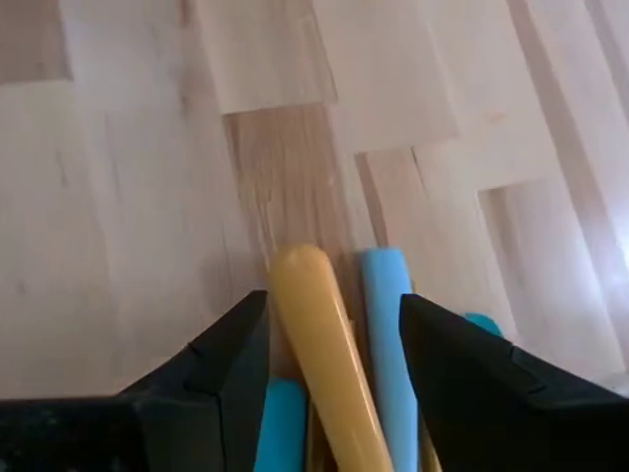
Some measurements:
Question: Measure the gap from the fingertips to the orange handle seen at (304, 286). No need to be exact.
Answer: 2cm

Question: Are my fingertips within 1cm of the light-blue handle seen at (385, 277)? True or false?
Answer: False

